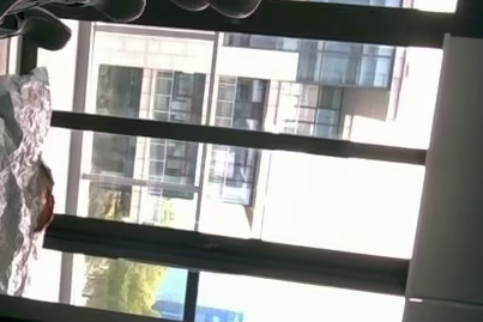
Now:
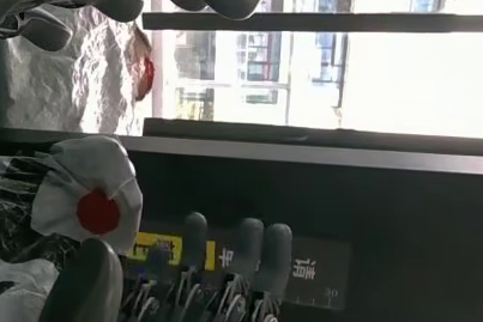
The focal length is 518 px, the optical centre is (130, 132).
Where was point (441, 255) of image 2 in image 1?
out of view
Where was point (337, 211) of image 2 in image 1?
out of view
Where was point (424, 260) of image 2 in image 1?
out of view
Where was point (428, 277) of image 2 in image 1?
out of view
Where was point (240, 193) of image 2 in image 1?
out of view
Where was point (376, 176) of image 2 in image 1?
out of view
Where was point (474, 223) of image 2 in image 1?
out of view
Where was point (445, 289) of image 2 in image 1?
out of view
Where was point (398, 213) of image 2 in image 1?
out of view
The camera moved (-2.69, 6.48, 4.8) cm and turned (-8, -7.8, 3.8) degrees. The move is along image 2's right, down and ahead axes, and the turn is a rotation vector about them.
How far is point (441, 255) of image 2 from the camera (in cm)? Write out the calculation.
Same point in image 1: out of view, so can't triangulate
Depth by eye ≈ 26.2 cm
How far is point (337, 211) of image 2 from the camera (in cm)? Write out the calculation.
Same point in image 1: out of view, so can't triangulate
Depth by eye ≈ 27.4 cm
